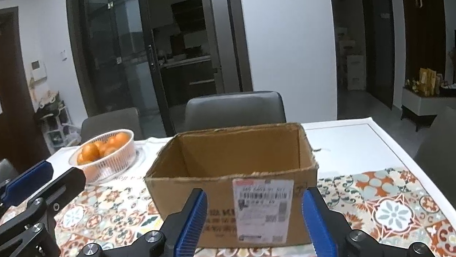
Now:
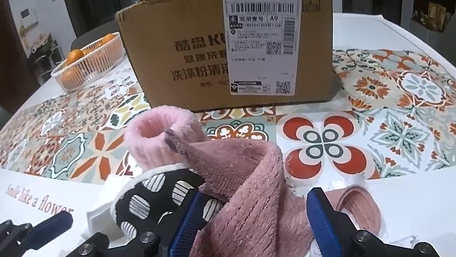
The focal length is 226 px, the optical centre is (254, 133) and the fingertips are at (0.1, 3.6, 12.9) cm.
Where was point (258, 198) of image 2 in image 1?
out of view
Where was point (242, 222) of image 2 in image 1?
out of view
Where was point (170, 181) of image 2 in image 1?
out of view
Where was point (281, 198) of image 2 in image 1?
out of view
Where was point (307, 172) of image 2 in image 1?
out of view
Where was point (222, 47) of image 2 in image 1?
[232, 216]
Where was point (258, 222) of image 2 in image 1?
out of view
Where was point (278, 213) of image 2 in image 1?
out of view
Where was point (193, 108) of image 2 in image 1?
[209, 246]
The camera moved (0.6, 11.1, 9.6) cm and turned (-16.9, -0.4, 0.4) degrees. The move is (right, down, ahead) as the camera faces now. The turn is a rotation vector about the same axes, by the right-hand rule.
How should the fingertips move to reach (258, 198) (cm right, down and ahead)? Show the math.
In image 1: out of view, so can't triangulate
Depth by eye ≈ 12.5 cm
Right of the camera = (x - centre x) · depth / focal length = (258 - 254) · 12.5 / 226 = 0.2 cm
Down from the camera = (y - centre y) · depth / focal length = (198 - 133) · 12.5 / 226 = 3.6 cm
From the fingertips = (right, down, depth) - fingertips = (0.2, 3.6, 12.5) - (0.1, 3.6, 12.9) = (0.1, 0.0, -0.4) cm
Between the fingers? yes
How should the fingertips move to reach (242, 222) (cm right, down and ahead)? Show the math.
In image 1: out of view, so can't triangulate
Depth by eye ≈ 11.7 cm
Right of the camera ≈ -0.6 cm
Down from the camera ≈ 4.9 cm
From the fingertips = (right, down, depth) - fingertips = (-0.6, 4.9, 11.7) - (0.1, 3.6, 12.9) = (-0.7, 1.3, -1.2) cm
Between the fingers? yes
